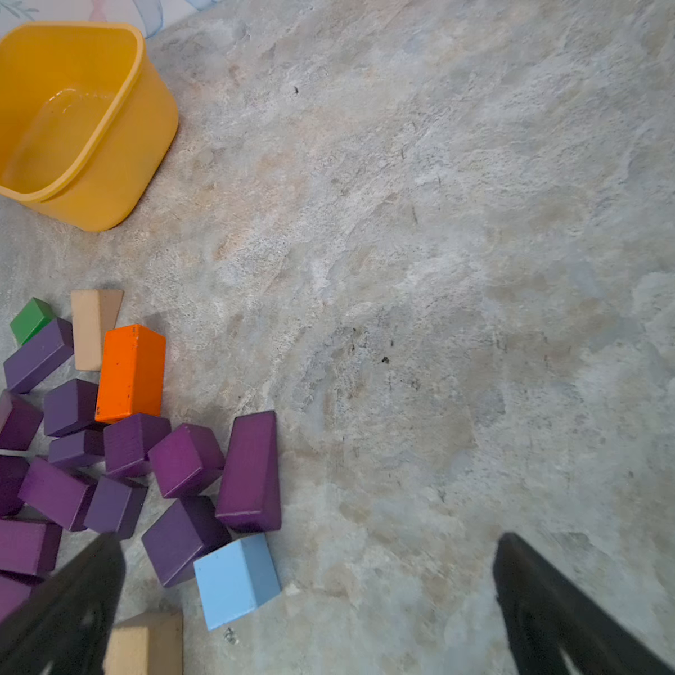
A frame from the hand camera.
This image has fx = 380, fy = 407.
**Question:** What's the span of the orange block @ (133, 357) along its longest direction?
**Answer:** Around 2.5 inches.

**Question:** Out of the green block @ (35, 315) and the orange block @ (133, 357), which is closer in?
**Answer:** The orange block.

